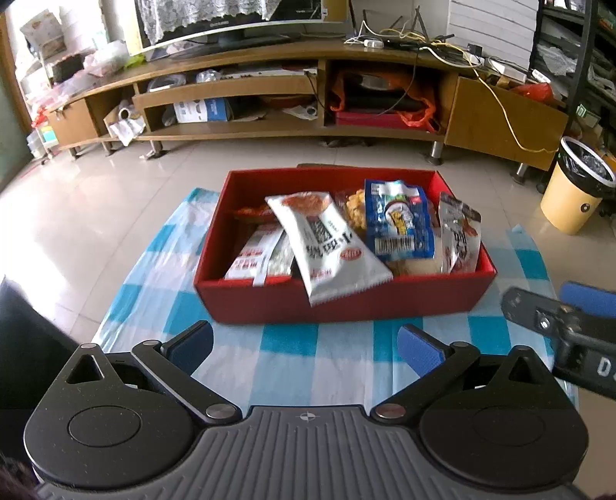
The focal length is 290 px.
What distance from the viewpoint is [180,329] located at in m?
0.282

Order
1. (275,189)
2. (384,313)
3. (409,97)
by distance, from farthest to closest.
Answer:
(409,97)
(275,189)
(384,313)

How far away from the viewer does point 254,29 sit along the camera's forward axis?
0.859m

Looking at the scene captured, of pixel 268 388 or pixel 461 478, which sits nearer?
pixel 461 478

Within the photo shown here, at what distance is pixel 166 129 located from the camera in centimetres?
96.3

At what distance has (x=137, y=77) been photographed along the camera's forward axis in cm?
76.0

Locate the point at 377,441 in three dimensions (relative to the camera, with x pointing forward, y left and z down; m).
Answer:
(0.050, -0.015, 0.037)

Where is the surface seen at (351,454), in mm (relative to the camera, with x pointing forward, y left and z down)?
(47, -9, 38)

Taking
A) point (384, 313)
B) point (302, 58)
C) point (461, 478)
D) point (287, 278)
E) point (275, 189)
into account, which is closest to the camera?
point (461, 478)

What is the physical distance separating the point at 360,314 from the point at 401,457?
0.233 meters

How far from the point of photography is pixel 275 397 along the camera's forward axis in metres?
0.239

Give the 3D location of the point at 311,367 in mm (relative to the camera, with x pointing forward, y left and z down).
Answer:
(256, -4, 100)

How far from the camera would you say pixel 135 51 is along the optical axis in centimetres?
81.7

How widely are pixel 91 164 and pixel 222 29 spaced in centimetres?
96.8

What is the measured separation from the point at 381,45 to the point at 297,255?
823 millimetres

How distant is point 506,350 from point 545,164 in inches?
34.08

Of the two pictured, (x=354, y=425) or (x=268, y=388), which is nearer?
(x=354, y=425)

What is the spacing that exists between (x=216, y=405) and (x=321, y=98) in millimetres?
900

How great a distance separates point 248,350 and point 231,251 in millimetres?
120

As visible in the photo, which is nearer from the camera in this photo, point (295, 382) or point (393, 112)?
point (295, 382)

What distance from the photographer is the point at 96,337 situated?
27.4 cm

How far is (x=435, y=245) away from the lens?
0.898 ft

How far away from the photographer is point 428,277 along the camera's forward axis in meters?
0.235
